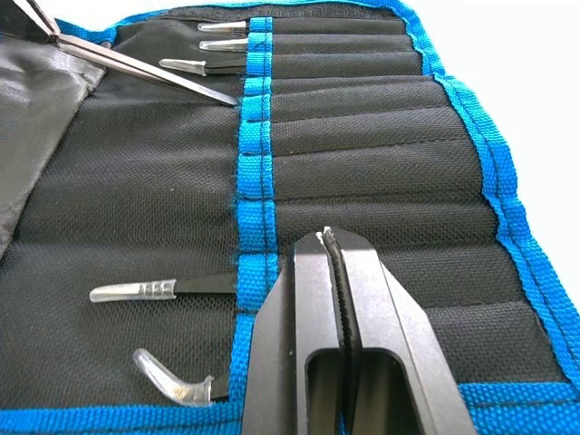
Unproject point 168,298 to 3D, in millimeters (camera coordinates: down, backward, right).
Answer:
(25, -105, -36)

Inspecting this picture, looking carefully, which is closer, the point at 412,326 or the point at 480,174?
the point at 412,326

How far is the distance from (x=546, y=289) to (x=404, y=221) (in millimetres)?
43

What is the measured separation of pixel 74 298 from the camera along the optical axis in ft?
0.349

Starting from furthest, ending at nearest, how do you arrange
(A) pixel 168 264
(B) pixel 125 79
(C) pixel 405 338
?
(B) pixel 125 79
(A) pixel 168 264
(C) pixel 405 338

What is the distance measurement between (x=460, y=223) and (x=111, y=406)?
110 mm

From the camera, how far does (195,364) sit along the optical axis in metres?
0.094

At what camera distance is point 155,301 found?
0.106 meters

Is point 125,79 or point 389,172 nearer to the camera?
point 389,172

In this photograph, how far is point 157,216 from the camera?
0.390ft

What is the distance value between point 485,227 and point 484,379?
0.045m

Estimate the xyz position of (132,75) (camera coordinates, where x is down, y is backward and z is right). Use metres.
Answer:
(-0.064, -0.159, -0.071)

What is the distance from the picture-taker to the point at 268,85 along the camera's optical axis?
15.4 centimetres

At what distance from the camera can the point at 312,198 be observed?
0.385 feet

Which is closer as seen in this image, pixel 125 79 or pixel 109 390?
pixel 109 390

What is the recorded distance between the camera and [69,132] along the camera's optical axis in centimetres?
14.4

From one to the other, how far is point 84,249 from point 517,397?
132 millimetres

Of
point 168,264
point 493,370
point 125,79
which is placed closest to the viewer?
point 493,370

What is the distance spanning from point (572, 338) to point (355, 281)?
6.8 centimetres

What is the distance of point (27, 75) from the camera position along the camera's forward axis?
0.155m

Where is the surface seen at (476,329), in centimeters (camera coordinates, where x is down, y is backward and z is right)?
(3.0, -9.3, 5.0)

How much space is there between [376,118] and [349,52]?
2.25 inches

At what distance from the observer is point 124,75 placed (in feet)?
0.530
